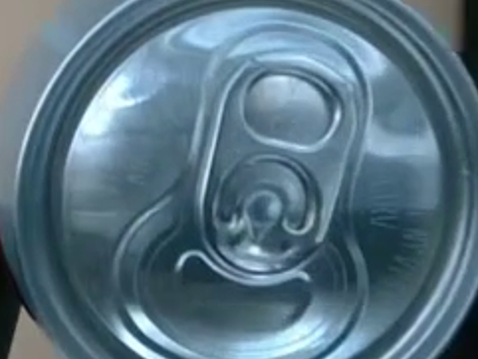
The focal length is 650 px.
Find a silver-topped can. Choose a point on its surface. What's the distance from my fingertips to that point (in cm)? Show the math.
Where the fingertips would meet: pixel (222, 203), depth ≈ 10.9 cm
Silver-topped can: pixel (242, 157), depth ≈ 7.5 cm
Forward = object depth - fingertip depth = 7.5 - 10.9 = -3.4 cm
Right of the fingertips ≈ -0.1 cm
Down from the fingertips ≈ -1.1 cm
Straight-line distance = √(forward² + right² + down²) = √((-3.4)² + (-0.1)² + (-1.1)²) = 3.6 cm
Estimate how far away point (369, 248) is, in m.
0.077
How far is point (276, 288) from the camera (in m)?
0.077
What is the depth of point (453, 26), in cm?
19.9
